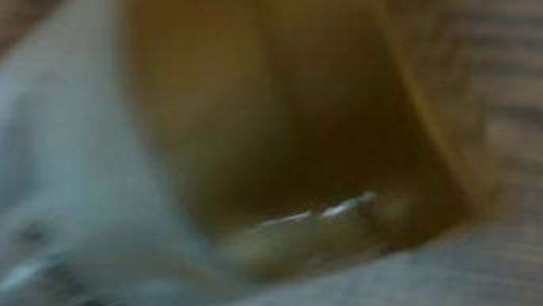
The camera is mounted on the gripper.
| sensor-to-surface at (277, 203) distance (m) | 0.085 |
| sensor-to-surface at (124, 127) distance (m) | 0.084 |
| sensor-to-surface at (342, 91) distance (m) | 0.080 |
